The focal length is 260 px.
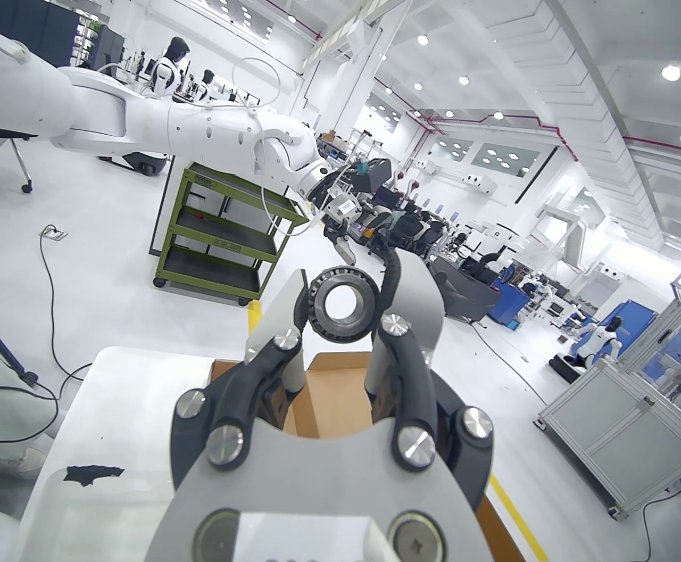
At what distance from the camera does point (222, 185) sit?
128.2cm

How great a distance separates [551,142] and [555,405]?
5.154m

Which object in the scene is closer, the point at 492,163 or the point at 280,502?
the point at 280,502

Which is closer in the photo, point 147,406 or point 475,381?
point 147,406

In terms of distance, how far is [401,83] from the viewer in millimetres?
5754

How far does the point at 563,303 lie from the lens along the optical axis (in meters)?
4.750

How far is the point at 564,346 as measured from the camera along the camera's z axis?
4221mm

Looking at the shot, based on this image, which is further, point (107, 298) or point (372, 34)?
point (372, 34)

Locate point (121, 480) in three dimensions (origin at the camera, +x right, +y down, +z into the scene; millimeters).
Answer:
(-332, 328, 363)

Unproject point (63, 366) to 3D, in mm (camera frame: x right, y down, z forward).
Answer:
(-1062, 375, 922)

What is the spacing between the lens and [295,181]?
45.1 centimetres

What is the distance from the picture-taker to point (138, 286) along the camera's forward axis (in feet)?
4.723

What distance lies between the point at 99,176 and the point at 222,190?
1.903 meters

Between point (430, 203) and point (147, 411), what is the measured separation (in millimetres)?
6939

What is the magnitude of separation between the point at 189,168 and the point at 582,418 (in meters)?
3.296

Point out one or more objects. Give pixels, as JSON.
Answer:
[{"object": "big bearing", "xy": [343, 310]}]

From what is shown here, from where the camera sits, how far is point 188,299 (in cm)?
154.0

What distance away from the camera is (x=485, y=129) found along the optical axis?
18.779ft
